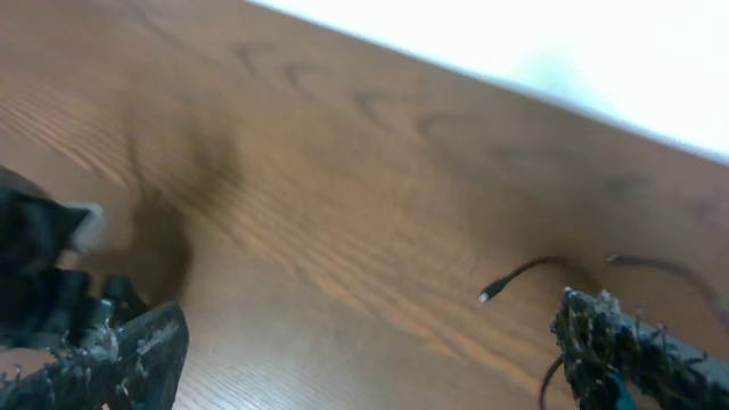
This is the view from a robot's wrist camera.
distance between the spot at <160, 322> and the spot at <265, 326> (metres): 0.331
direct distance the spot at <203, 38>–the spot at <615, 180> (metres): 0.592
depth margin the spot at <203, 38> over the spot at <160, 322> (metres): 0.461
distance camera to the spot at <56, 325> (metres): 0.305
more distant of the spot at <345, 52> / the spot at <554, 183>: spot at <345, 52>
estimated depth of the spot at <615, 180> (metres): 0.439
